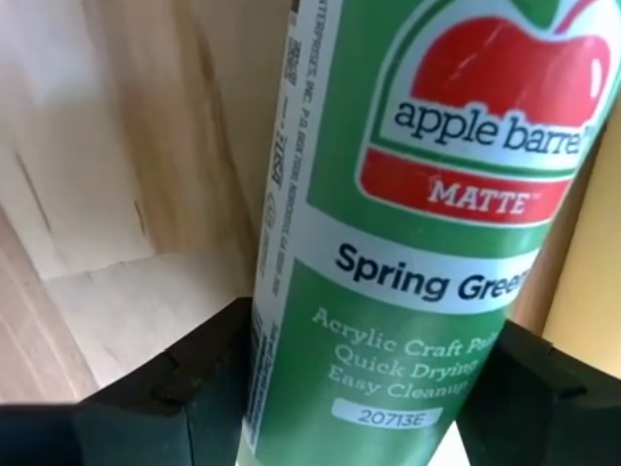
1. distance from the spot at pixel (480, 388) to the spot at pixel (278, 436)? Answer in metres.
0.039 metres
2. Please determine how far apart the spot at pixel (28, 40) and the spot at pixel (80, 268) are. Answer in metres.
0.048 metres
3. What's the camera's distance to the spot at pixel (278, 436)? Answer in metres.
0.083 metres
4. Along the viewing direction, how far away is the spot at pixel (337, 207)? Answer in metres.
0.063 metres
5. Compute the depth of the spot at pixel (194, 345) in camera coordinates. Answer in metres.
0.076 metres
6. Is the camera closer to the spot at pixel (28, 40) than to the spot at pixel (80, 268)?
yes
7. Work out how far the spot at pixel (186, 213) is from the camera's viewpoint. Answer in metres.
0.097 metres
